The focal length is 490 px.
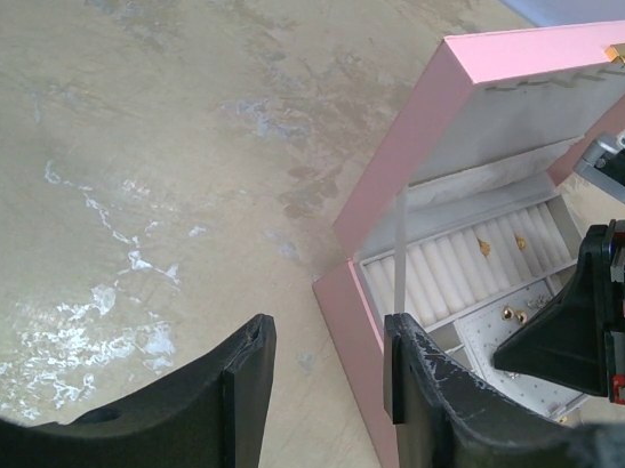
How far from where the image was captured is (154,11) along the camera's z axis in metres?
0.445

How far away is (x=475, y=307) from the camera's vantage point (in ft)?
1.203

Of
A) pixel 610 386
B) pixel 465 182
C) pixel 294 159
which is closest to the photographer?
pixel 610 386

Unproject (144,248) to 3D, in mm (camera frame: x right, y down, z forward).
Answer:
(-124, 11, 379)

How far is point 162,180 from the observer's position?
0.399 meters

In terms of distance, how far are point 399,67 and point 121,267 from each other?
13.55 inches

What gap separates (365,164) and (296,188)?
76mm

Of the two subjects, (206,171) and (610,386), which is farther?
(206,171)

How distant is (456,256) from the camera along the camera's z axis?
386 mm

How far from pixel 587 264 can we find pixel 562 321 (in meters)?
0.045

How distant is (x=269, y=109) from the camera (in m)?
0.452

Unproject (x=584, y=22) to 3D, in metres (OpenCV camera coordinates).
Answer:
(0.367, -0.286, 0.628)

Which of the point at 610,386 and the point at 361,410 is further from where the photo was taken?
the point at 361,410

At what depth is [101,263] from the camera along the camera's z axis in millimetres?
366

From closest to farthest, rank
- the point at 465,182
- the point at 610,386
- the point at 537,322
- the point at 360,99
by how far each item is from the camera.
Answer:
1. the point at 610,386
2. the point at 537,322
3. the point at 465,182
4. the point at 360,99

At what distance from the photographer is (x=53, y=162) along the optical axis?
37.7 cm

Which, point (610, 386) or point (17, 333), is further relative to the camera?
point (17, 333)

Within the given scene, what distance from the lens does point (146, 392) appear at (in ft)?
0.293

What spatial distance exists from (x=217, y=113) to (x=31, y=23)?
0.153m

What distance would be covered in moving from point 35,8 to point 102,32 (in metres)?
0.048

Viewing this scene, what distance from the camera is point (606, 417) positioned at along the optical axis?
0.469 m

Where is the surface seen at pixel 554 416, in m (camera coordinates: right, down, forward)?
(0.186, 0.140, 0.357)

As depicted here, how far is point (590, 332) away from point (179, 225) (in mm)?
302
